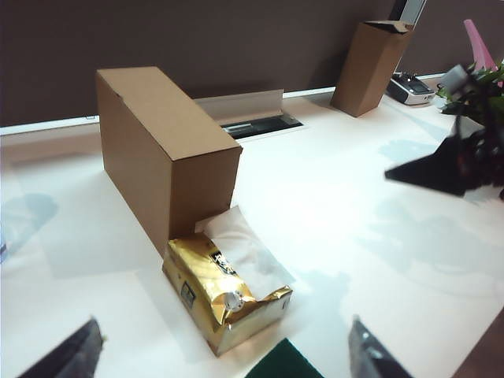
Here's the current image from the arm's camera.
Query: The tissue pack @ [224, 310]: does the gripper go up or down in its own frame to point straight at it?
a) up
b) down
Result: b
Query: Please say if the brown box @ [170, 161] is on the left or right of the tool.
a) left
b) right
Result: a
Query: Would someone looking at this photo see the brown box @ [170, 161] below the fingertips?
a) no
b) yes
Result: a
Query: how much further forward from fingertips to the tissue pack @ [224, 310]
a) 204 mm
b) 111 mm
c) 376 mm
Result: a
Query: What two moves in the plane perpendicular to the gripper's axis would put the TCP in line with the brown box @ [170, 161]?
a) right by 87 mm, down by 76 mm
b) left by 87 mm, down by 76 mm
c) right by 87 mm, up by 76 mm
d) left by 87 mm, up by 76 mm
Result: b
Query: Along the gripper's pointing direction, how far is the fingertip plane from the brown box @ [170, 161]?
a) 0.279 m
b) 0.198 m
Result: a
